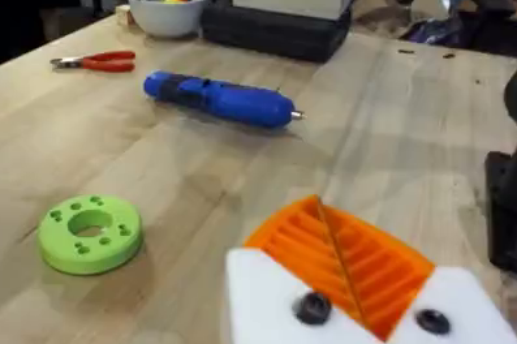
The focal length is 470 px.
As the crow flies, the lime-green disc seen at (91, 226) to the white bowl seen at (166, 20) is 517 mm.
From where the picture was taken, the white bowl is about 826 mm away.
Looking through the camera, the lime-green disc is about 432 mm away.
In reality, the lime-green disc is 86 mm wide.
